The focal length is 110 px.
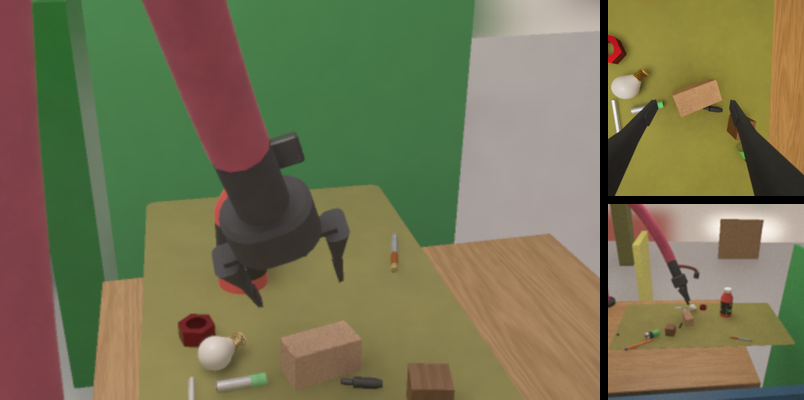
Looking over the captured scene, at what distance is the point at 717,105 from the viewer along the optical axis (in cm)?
20.6

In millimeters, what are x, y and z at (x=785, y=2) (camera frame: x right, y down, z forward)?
(153, -184, 210)

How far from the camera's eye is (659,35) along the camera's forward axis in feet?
0.514

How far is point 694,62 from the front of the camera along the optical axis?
0.179 m

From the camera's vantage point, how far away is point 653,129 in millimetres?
180

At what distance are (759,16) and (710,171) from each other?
30.9cm

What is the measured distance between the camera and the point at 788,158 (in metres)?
0.297

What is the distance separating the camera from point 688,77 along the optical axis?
0.181 m

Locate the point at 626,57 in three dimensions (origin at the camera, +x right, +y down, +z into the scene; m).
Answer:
(-0.112, -0.057, 0.150)

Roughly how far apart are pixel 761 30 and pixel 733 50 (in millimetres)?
69

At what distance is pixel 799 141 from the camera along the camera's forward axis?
0.974ft

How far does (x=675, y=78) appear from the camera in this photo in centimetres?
17.5

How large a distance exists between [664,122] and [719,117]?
0.326 feet

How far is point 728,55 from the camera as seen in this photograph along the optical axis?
19.4cm

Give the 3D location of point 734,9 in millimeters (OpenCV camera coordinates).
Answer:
(48, -150, 182)

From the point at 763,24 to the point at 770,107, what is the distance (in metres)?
0.168

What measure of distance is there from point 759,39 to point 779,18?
0.061 metres
